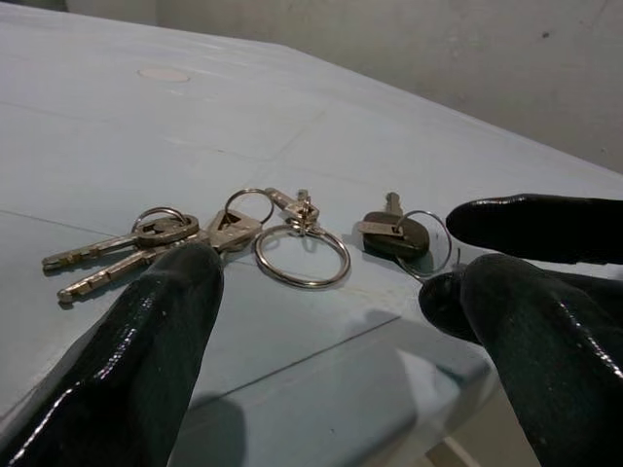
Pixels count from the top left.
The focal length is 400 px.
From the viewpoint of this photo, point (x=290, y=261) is 0.163 m away.
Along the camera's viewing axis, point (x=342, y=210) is 0.210 m out.
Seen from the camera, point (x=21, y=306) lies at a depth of 0.116 m.
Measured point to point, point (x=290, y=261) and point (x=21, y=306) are 0.090 m apart.
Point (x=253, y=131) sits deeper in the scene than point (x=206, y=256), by 0.205 m.
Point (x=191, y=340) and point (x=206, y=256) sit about 0.021 m from each other.
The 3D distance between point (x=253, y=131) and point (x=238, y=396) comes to 0.229 m.
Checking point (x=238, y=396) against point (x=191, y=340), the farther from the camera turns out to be point (x=238, y=396).
